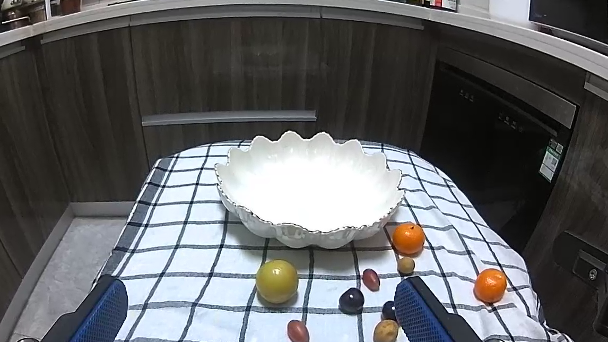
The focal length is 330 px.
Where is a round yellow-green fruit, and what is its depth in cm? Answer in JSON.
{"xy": [275, 276], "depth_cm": 33.5}
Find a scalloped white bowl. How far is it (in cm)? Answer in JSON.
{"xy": [295, 190], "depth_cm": 54.9}
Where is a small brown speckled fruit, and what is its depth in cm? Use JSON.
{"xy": [387, 331], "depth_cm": 28.8}
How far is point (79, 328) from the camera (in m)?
0.074
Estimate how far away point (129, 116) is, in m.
1.020
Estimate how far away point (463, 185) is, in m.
0.838
